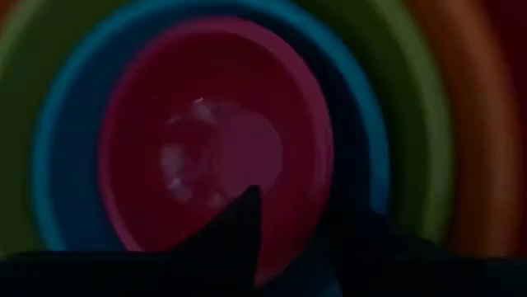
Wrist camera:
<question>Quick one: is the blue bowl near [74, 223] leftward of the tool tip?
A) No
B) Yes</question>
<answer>B</answer>
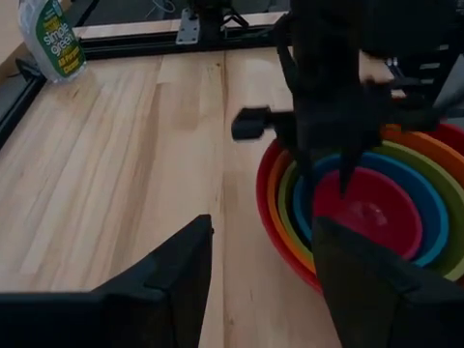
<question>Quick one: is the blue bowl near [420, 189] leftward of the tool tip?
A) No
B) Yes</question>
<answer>A</answer>
